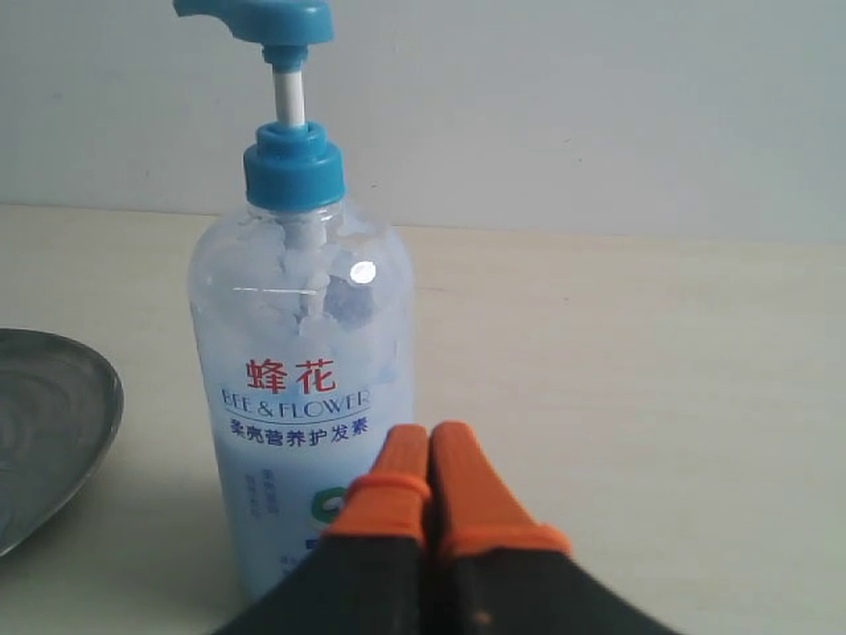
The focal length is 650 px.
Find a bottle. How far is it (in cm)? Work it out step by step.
Pixel: (300, 281)
Edges: (191, 300), (411, 289)
Apparent size = sqrt((411 - 191)^2 + (300 - 289)^2) = 220 px
Real size: about 8.5 cm
Distance = focal length * real size / apparent size = 650 * 8.5 / 220 = 25.1 cm
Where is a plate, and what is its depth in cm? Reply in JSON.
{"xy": [60, 386], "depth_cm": 45.7}
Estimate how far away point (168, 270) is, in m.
0.617
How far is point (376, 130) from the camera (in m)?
0.655
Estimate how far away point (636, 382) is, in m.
0.467
